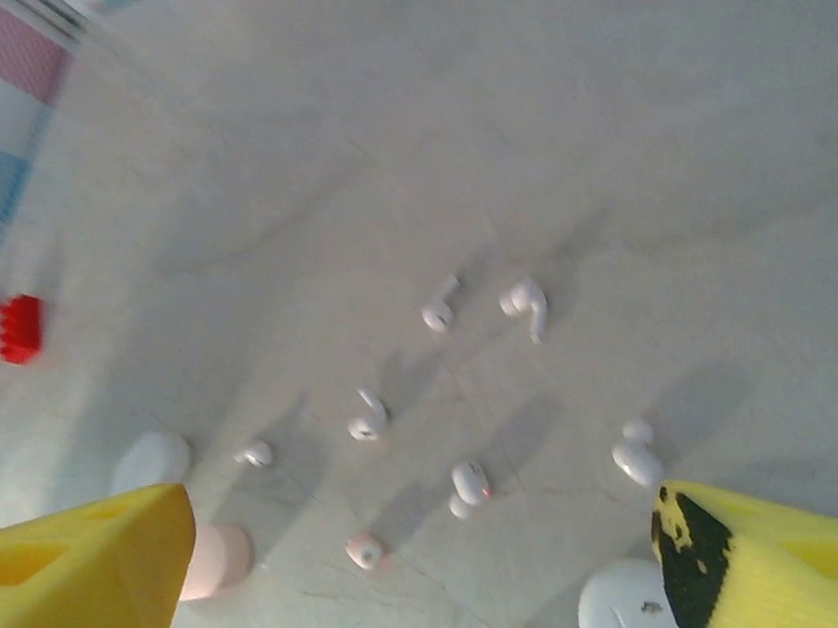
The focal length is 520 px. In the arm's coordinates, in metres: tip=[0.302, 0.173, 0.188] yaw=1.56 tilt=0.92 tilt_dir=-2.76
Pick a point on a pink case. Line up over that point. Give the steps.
Pink case: pixel (216, 560)
Spot straight below the gripper: (589, 511)
Gap right in the picture: about -0.212 m
Gap up in the picture: about -0.026 m
Picture right, in the arm's axes = (cos(yaw), sin(yaw)) = (cos(1.56), sin(1.56)) = (0.011, 1.000)
Picture up, in the arm's axes = (-sin(yaw), cos(yaw)) = (-1.000, 0.011)
Move = gap right * picture right + gap up * picture up = -0.212 * (0.011, 1.000) + (-0.026) * (-1.000, 0.011) = (0.024, -0.212) m
Target = tip + move = (0.302, 0.173) + (0.024, -0.212) = (0.326, -0.039) m
Distance to move = sqrt(0.024^2 + (-0.212)^2) = 0.213 m
Lined up to begin with (within 0.02 m)? 0.213 >= 0.02, so no
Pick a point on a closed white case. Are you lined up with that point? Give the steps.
Closed white case: pixel (629, 599)
Spot straight below the gripper: (589, 511)
Gap right in the picture: about 0.014 m
Gap up in the picture: about -0.033 m
Picture right, in the arm's axes = (cos(yaw), sin(yaw)) = (cos(1.56), sin(1.56)) = (0.011, 1.000)
Picture up, in the arm's axes = (-sin(yaw), cos(yaw)) = (-1.000, 0.011)
Move = gap right * picture right + gap up * picture up = 0.014 * (0.011, 1.000) + (-0.033) * (-1.000, 0.011) = (0.033, 0.014) m
Target = tip + move = (0.302, 0.173) + (0.033, 0.014) = (0.335, 0.187) m
Distance to move = sqrt(0.033^2 + 0.014^2) = 0.036 m
Lined up (within 0.02 m)? 0.036 >= 0.02, so no
